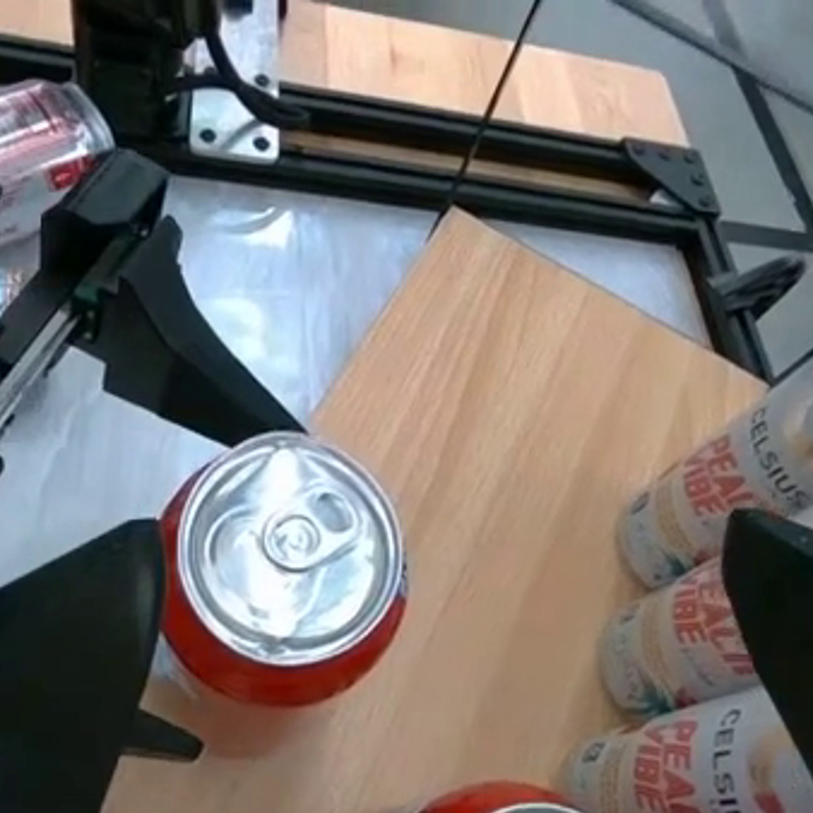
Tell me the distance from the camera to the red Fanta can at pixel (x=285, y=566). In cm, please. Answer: The red Fanta can at pixel (x=285, y=566) sits about 17.6 centimeters away.
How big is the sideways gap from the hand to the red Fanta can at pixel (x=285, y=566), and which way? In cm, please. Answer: Best guess: 2.9 centimeters to the left.
